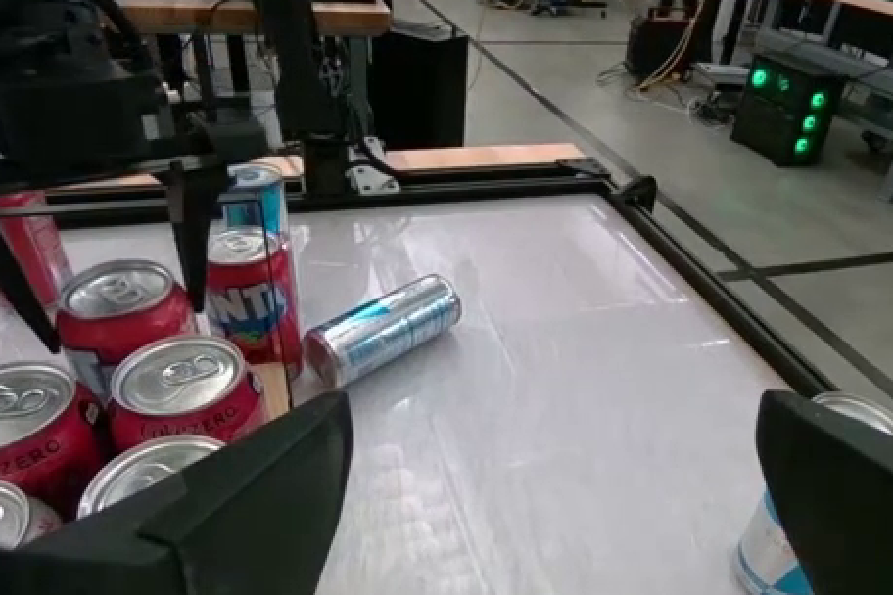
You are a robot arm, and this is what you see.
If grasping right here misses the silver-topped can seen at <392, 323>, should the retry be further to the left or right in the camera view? Left
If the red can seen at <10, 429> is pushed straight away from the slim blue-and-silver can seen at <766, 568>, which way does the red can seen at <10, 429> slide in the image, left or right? Left
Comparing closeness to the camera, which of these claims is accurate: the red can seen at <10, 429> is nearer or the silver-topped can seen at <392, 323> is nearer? The red can is nearer
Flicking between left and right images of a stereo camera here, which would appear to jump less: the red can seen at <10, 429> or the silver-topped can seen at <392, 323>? The silver-topped can
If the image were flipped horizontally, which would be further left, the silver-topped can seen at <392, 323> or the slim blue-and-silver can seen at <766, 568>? The slim blue-and-silver can
